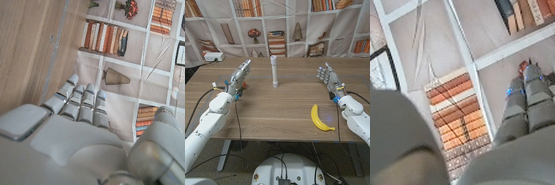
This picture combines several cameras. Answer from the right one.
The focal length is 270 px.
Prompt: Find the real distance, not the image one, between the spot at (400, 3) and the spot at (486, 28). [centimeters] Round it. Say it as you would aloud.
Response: Twenty-one centimetres

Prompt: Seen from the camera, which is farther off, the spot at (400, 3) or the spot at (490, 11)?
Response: The spot at (400, 3)

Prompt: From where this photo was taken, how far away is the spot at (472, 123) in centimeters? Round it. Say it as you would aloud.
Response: Fifty-five centimetres

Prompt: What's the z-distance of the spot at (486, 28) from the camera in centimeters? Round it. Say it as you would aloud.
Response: Fifty-three centimetres

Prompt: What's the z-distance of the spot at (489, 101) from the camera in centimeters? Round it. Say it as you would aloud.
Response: Fifty-four centimetres

